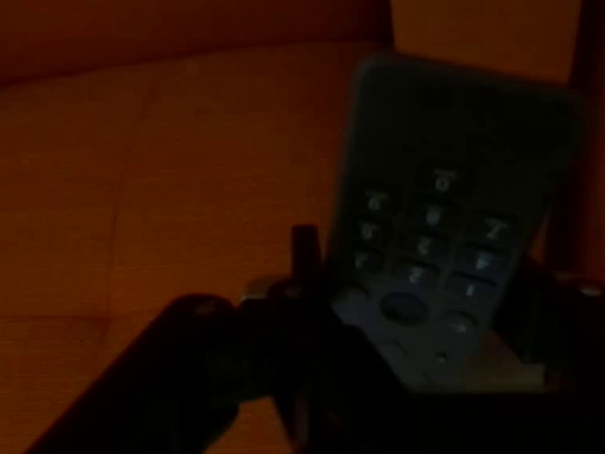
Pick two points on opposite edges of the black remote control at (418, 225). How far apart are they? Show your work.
Actual size ≈ 4.3 cm
Edges: (336, 210), (529, 247)
Apparent size = √((529 − 336)² + (247 − 210)²) = 197 px
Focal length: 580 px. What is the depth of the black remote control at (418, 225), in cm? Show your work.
Distance = focal length × actual size / apparent size = 580 × 4.3 / 197 = 12.7 cm
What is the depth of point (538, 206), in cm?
12.3
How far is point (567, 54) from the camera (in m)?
0.321
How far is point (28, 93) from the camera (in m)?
0.501
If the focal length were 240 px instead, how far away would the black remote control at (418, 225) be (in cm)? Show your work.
Distance = focal length × actual size / apparent size = 240 × 4.3 / 197 = 5.2 cm
